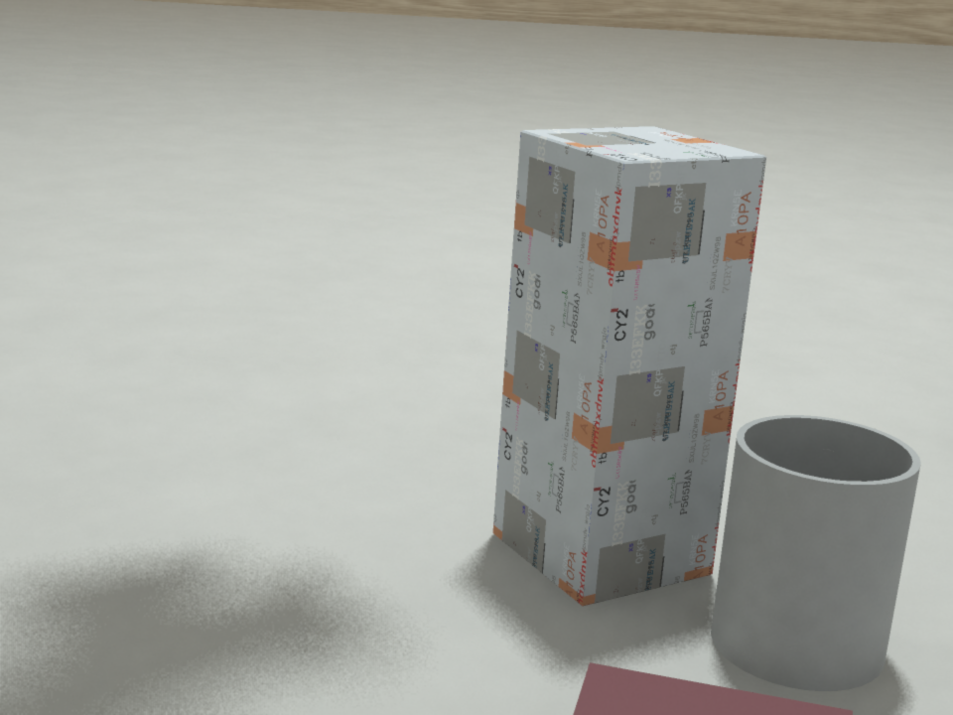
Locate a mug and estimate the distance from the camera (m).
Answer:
(813, 550), 0.486 m

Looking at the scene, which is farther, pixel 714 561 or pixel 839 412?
pixel 839 412

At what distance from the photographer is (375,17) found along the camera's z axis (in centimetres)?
366.0

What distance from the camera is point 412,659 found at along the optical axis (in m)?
0.507

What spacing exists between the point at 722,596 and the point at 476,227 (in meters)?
0.743

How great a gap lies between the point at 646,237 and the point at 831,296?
599mm

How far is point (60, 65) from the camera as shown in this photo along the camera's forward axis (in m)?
2.215

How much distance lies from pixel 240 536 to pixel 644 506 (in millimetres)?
186

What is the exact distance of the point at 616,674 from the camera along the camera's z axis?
40.5 centimetres

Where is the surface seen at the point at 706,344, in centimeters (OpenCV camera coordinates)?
(9.6, -0.6, 54.4)

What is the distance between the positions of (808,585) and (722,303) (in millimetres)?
122

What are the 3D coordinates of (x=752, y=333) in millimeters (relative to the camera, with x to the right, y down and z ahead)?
(202, -18, 954)

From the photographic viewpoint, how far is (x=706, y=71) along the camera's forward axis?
2770 millimetres

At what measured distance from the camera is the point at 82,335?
85.9cm

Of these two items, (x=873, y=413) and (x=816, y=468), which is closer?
(x=816, y=468)

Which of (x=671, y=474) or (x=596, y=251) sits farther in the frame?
(x=671, y=474)

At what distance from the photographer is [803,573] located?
1.606 ft

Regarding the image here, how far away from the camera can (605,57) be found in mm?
2934
